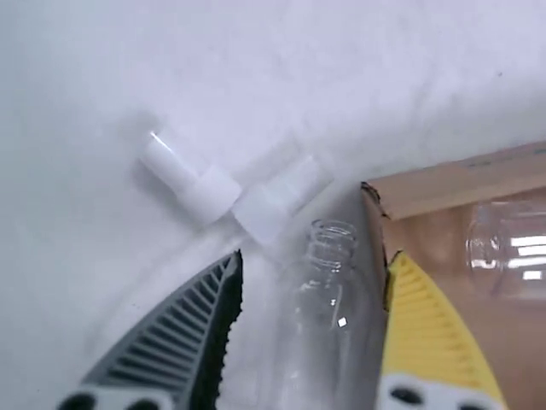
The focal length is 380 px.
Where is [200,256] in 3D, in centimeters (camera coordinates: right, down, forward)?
(-3.5, 2.4, 18.5)

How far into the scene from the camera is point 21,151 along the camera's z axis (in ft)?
0.60

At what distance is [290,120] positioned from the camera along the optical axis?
0.17m

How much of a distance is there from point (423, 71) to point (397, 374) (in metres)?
0.13

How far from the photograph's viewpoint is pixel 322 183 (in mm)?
171

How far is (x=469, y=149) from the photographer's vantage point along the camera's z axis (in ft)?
0.56

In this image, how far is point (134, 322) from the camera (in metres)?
0.19

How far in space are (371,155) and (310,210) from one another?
37 mm

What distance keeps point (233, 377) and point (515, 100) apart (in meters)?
0.18

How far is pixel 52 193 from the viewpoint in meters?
0.18

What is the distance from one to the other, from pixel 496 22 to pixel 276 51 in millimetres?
92

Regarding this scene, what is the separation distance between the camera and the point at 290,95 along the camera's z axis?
0.559ft

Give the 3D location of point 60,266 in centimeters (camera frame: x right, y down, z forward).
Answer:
(-10.4, 3.0, 19.0)

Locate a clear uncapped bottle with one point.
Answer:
[328,325]

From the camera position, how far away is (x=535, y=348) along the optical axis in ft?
0.58
